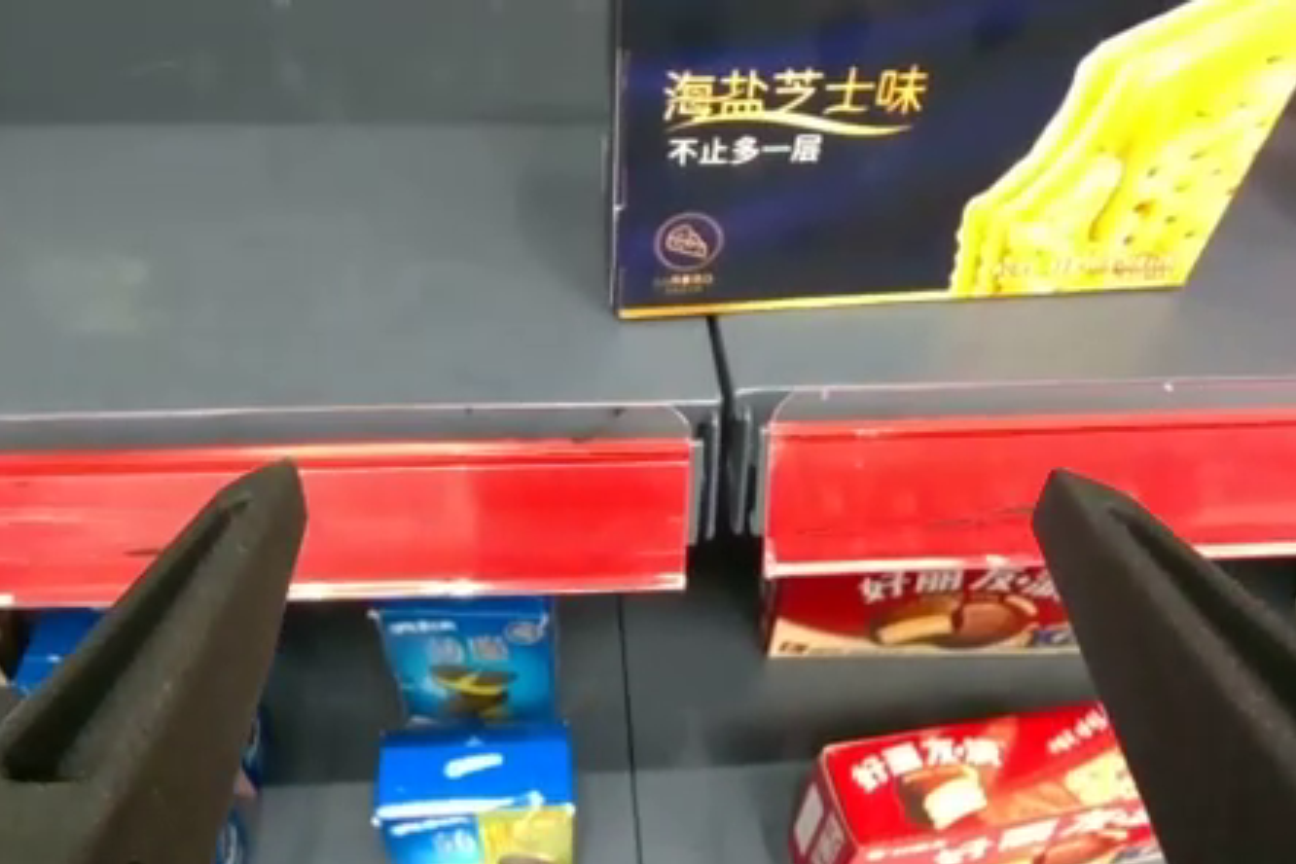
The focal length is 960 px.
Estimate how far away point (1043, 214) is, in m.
0.24
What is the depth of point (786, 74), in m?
0.20
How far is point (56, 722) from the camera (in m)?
0.08
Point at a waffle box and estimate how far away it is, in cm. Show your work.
Location: (882, 150)
Opposite edges: (614, 159), (1250, 159)
Span in pixels = 1250 − 614 = 636 px
Real span ≈ 15.6 cm
Distance from the camera = focal length × real span ÷ span in pixels = 960 × 15.6 ÷ 636 = 23.5 cm
